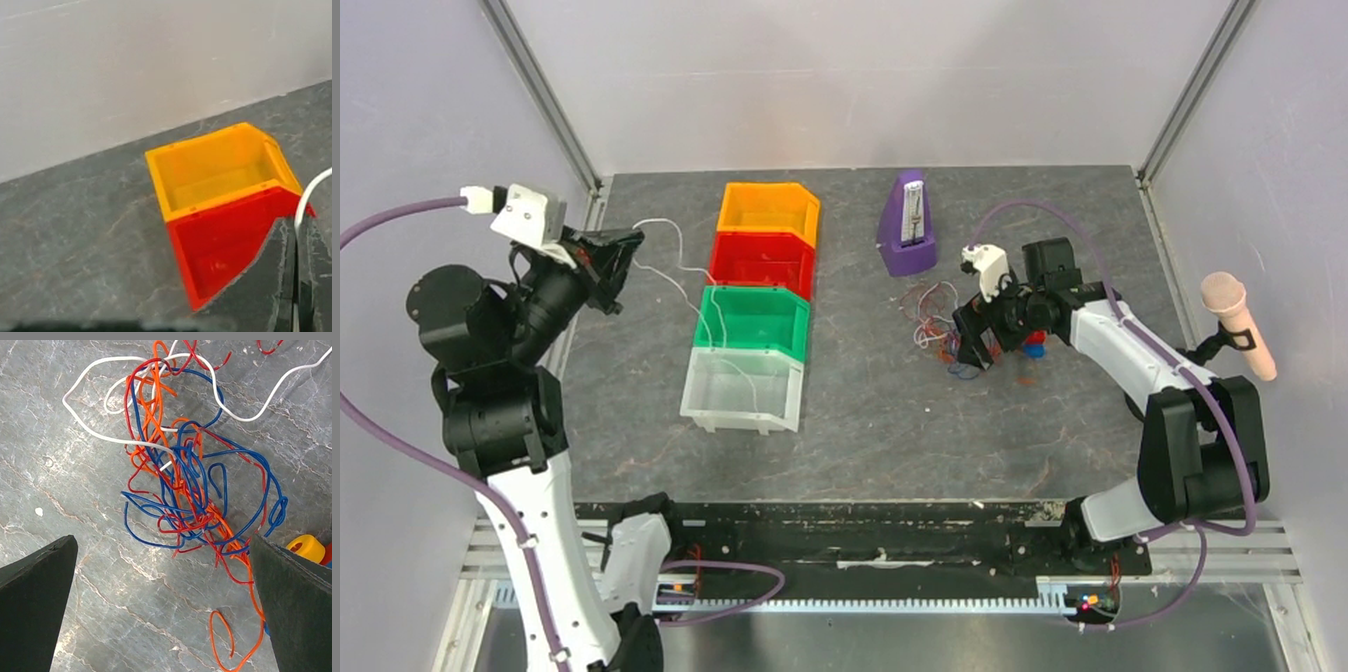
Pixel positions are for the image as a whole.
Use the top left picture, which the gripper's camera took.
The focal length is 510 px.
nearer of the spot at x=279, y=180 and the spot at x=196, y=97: The spot at x=279, y=180.
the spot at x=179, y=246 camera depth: 585 mm.
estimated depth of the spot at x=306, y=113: 794 mm.
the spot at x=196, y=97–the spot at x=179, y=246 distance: 296 mm.
